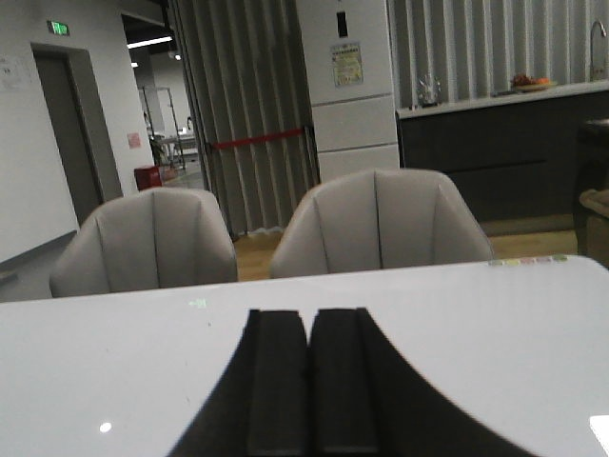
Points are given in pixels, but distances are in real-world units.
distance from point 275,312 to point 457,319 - 0.607 m
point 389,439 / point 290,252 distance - 0.932 m
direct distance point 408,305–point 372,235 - 0.330 m
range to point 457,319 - 0.664 m
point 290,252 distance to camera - 1.005 m
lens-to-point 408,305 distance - 0.727 m
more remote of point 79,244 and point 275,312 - Point 79,244
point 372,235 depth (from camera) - 1.042 m
